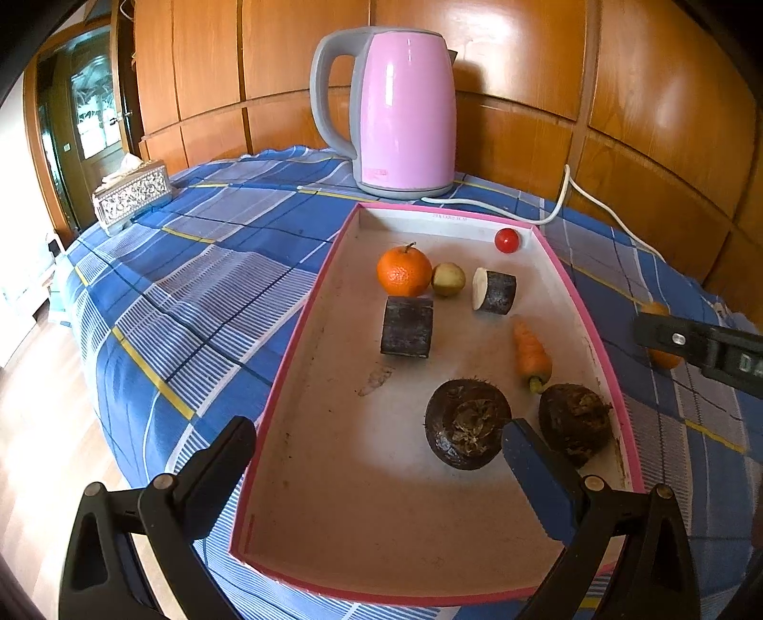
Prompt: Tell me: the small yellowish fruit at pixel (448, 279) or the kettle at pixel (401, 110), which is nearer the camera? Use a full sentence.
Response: When the small yellowish fruit at pixel (448, 279) and the kettle at pixel (401, 110) are compared by distance to the camera, the closer is the small yellowish fruit.

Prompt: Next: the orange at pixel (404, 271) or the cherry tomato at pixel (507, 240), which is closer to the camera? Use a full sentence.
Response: Of the cherry tomato at pixel (507, 240) and the orange at pixel (404, 271), the one nearer the lens is the orange.

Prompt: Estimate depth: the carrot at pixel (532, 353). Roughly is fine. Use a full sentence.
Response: Measured from the camera, the carrot at pixel (532, 353) is 16 centimeters away.

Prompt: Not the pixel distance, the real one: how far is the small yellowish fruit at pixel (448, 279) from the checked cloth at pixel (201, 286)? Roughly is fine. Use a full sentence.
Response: The straight-line distance between the small yellowish fruit at pixel (448, 279) and the checked cloth at pixel (201, 286) is 22 centimeters.

